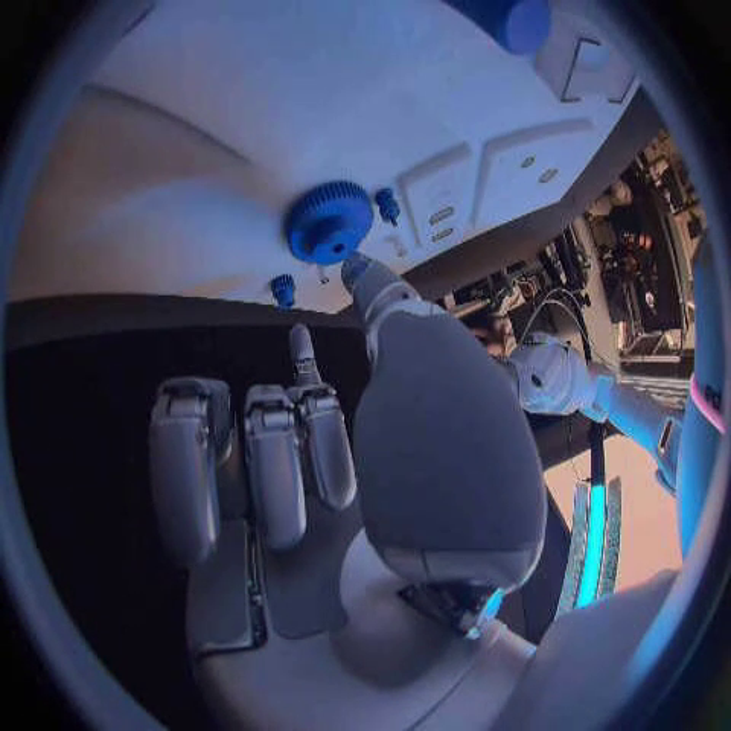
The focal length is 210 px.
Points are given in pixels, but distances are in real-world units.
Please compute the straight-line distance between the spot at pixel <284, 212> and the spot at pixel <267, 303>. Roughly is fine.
about 115 mm
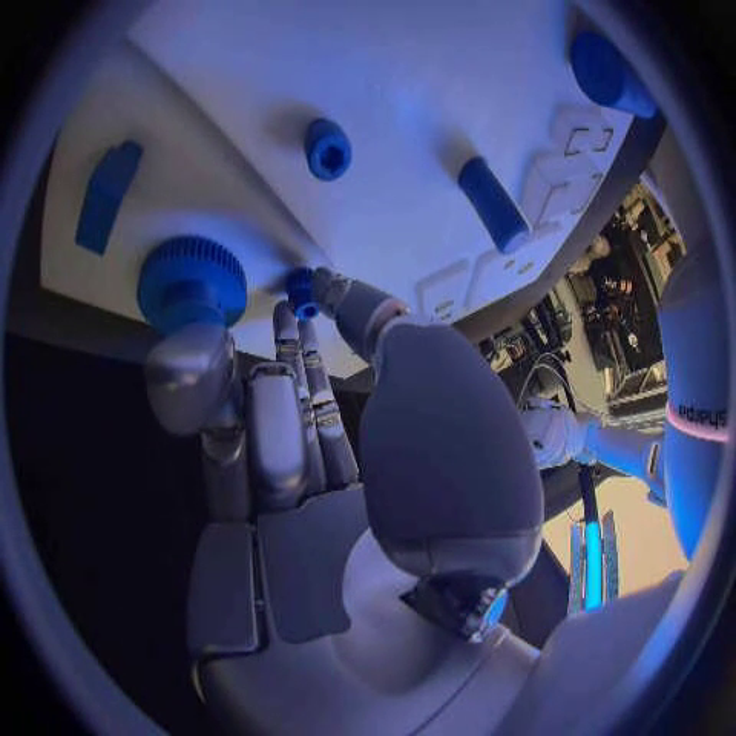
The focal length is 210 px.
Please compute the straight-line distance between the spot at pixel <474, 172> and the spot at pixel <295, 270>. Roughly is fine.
about 106 mm
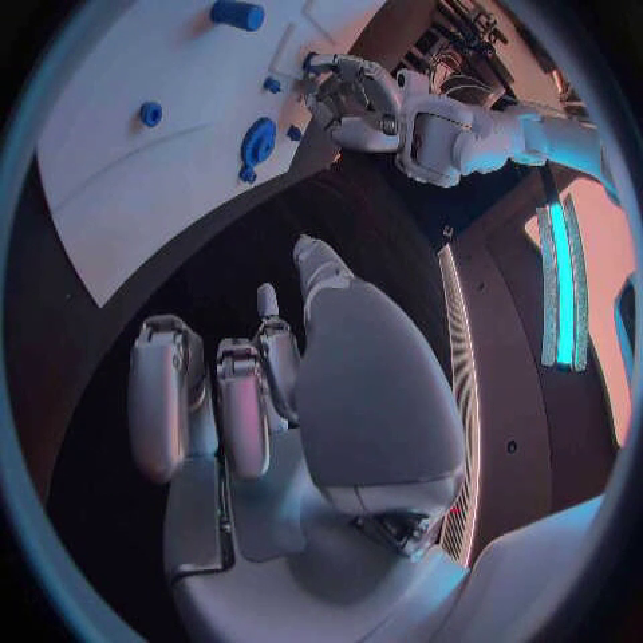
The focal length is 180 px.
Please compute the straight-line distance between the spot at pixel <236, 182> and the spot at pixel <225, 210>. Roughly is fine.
about 51 mm
